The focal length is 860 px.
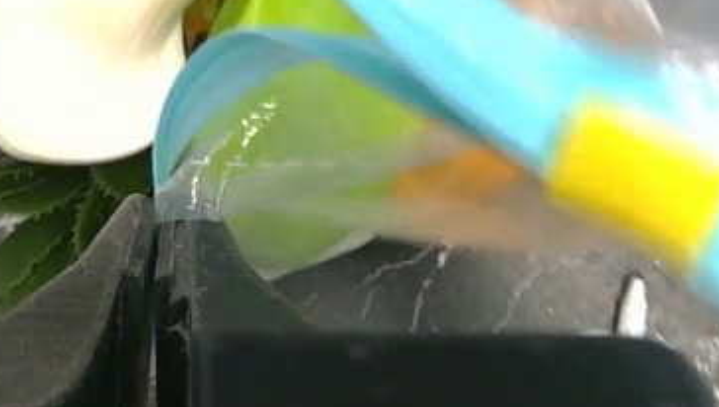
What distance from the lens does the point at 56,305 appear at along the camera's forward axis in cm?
9.0

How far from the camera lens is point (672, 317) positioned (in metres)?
0.32

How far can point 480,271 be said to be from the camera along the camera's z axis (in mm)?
323

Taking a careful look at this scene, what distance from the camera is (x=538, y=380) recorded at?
36 mm

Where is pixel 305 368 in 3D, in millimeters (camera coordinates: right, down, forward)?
(-2, 6, 35)

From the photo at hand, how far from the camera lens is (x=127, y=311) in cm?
10.4

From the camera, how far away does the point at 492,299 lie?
0.32 m

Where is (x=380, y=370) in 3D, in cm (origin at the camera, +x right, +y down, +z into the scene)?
(0.1, 0.7, 3.6)

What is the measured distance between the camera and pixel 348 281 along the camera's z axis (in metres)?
0.33

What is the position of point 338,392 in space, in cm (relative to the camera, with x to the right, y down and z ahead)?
(-0.1, 0.7, 3.6)

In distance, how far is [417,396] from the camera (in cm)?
3.5

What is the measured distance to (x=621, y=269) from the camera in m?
0.32
